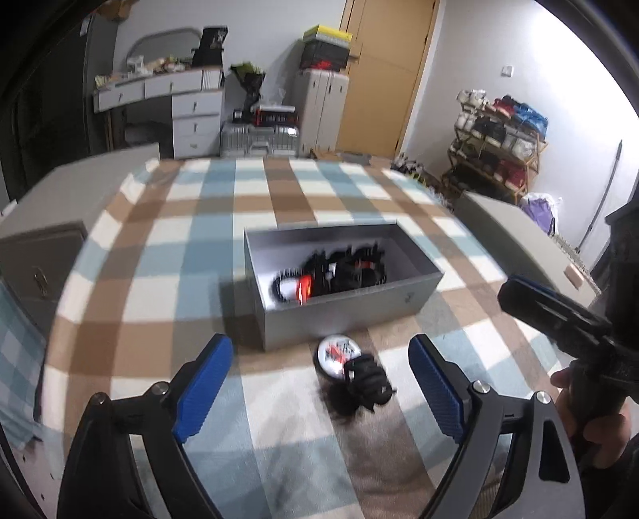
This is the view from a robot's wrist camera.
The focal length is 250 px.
Distance, the bed cover @ (168, 256) to the grey box @ (352, 308) in centimetres? Roughly is fine.
approx. 23 centimeters
Tell me how far it is between the spot at (382, 298) and the spot at (192, 99). (in centimetres) Roughly is fine.
approx. 166 centimeters
Depth of the bed cover @ (168, 256) minus depth of the spot at (238, 429) in centimetres? Roughly is fine.
approx. 11 centimeters
